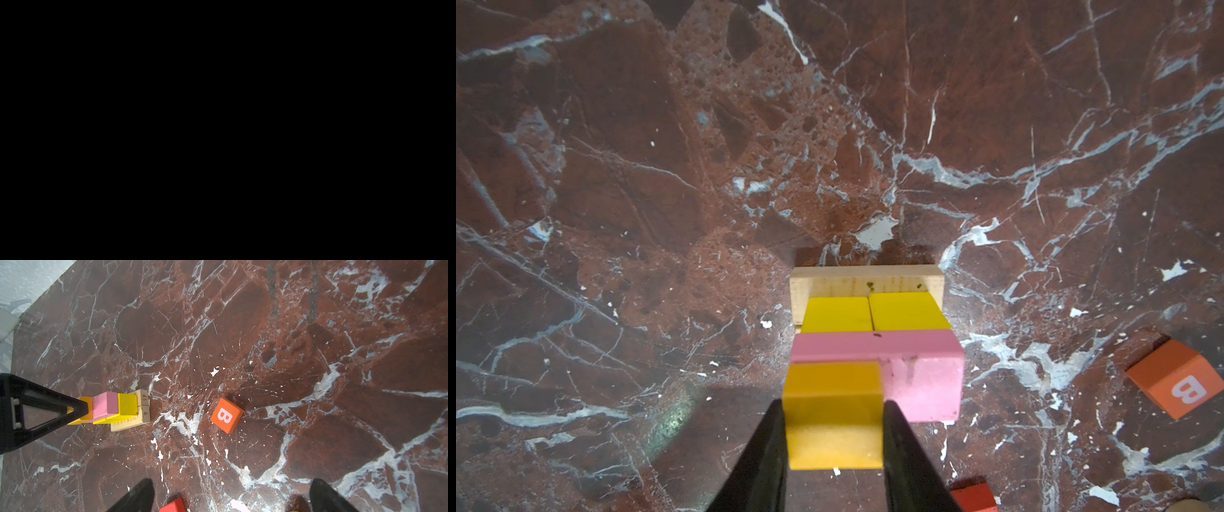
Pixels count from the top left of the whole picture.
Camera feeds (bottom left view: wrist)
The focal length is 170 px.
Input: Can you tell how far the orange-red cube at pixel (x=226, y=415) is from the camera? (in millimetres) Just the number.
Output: 197
